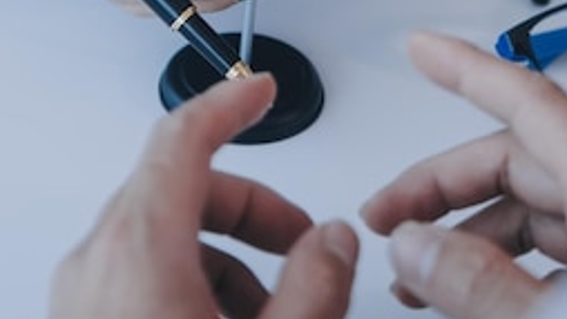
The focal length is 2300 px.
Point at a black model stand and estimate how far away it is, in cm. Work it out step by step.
Position in the image: (262, 61)
Edges: (166, 68), (322, 97)
Apparent size = √((322 - 166)² + (97 - 68)²) = 159 px
True size ≈ 5.1 cm
Distance from the camera = focal length × true size / apparent size = 2300 × 5.1 / 159 = 73.8 cm
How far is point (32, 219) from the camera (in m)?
0.686
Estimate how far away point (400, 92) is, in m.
0.744
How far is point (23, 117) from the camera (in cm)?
72.2
